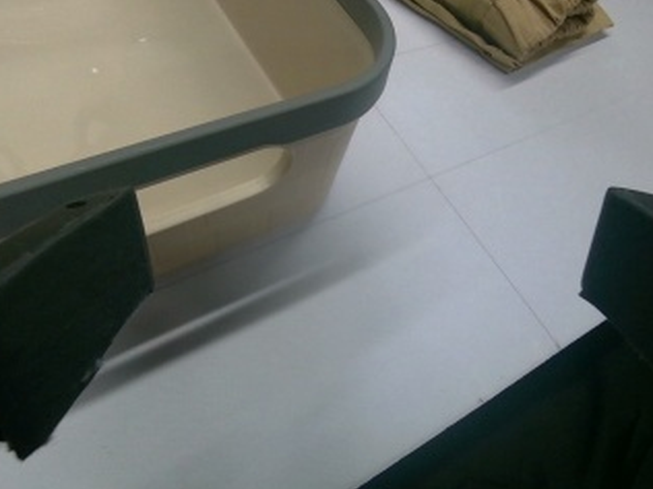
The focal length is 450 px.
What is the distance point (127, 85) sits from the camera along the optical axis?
0.242 m

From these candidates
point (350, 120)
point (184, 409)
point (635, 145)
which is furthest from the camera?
point (635, 145)

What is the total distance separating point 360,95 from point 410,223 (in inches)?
3.80

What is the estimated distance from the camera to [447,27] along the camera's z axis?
1.011ft

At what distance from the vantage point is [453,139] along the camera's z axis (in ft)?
0.861

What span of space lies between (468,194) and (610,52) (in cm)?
20.0

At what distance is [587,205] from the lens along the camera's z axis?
0.253 meters

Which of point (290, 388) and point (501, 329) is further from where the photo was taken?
point (501, 329)

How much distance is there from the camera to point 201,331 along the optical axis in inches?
7.29

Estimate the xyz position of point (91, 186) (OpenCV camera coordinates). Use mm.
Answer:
(-60, -15, 115)

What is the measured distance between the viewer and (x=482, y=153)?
260 mm

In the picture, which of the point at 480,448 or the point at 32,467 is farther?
the point at 480,448

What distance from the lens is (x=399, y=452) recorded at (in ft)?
0.569

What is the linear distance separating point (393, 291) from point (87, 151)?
0.163 m

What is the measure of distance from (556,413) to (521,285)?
0.213ft

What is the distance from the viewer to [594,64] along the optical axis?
1.051ft

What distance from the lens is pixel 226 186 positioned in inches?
8.54

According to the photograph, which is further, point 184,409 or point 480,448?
point 480,448

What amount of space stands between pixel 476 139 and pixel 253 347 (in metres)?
0.178

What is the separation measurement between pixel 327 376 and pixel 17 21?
25.8 centimetres

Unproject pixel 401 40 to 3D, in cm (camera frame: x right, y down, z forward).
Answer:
(5.1, -13.9, 30.2)

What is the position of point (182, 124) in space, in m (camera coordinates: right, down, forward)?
(-0.075, -0.063, 0.236)

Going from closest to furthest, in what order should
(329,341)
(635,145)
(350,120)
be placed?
1. (350,120)
2. (329,341)
3. (635,145)
